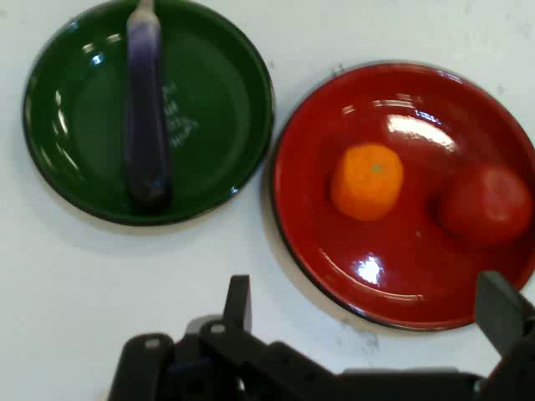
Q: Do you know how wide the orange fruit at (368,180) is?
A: 2.3 inches.
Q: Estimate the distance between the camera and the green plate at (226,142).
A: 18.6 inches.
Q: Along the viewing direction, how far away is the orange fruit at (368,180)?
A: 16.5 inches.
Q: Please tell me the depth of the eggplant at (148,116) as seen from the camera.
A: 17.2 inches.
